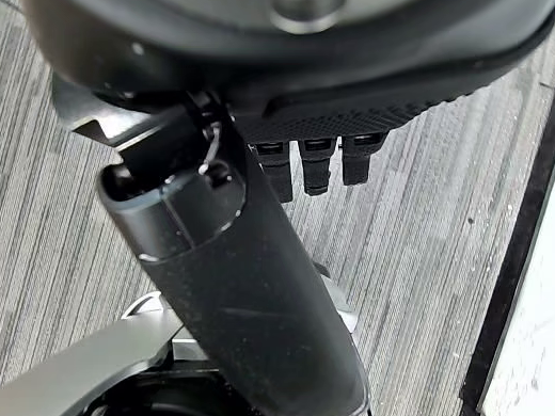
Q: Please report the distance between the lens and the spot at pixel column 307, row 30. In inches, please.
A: Looks like 1.8 in.
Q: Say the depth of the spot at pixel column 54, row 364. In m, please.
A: That's 0.101 m.
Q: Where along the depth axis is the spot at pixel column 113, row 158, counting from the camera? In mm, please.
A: Somewhere near 554 mm.
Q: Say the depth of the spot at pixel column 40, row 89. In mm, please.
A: 559 mm or so.
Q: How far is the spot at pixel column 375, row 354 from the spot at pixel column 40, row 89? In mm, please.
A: Looks like 730 mm.
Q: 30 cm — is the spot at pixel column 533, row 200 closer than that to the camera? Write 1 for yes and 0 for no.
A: 0
